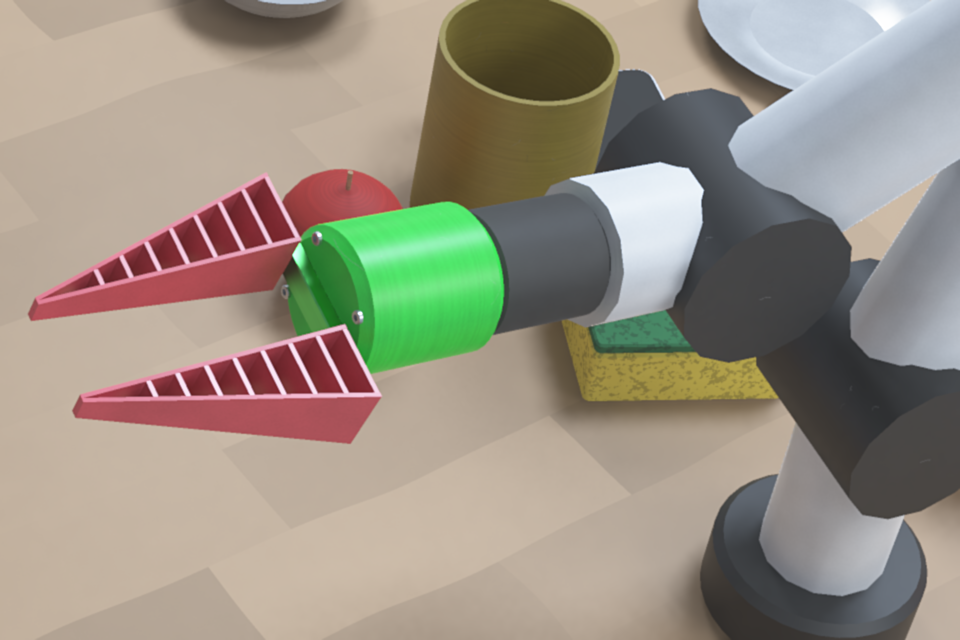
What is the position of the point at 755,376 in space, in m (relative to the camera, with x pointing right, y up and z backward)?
(0.131, -0.027, -1.270)

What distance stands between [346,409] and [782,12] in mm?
668

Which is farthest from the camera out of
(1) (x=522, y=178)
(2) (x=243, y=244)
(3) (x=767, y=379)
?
(1) (x=522, y=178)

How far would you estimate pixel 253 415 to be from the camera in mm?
904

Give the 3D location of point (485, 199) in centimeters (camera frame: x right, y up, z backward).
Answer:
(0.3, 5.8, -129.2)

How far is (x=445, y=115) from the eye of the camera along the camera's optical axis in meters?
1.280

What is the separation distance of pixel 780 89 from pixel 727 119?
17.22 inches

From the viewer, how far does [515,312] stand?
96.9 cm

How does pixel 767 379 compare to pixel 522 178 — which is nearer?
pixel 767 379

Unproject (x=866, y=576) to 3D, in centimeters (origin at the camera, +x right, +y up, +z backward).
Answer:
(16.6, -11.0, -114.9)

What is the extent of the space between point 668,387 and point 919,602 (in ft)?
0.562

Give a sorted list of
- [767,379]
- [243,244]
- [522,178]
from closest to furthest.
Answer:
[243,244] → [767,379] → [522,178]

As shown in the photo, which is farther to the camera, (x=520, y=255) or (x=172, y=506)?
(x=172, y=506)

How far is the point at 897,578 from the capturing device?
1163mm

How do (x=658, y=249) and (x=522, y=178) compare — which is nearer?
(x=658, y=249)

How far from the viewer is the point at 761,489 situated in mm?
1190

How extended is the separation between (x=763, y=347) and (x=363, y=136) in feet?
1.288

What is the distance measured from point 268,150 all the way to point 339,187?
11.6cm

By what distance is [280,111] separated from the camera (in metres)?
1.386

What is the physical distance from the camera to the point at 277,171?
135.2 cm

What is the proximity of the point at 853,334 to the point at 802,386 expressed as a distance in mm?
31

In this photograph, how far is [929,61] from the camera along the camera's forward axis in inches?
38.90

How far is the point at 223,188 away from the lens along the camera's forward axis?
4.383 feet
